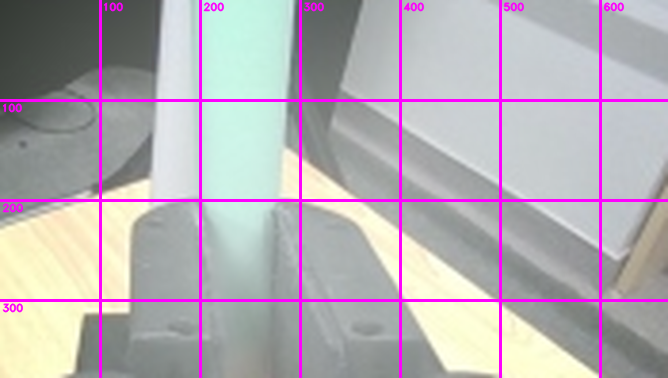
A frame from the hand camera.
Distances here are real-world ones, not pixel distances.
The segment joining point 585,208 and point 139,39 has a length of 1.06 m.
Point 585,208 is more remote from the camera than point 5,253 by 1.14 m.
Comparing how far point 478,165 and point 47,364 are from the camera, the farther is point 478,165.
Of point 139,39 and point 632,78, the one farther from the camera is point 139,39.
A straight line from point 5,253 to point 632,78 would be 1.27 m long.
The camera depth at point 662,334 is 1.65 m.
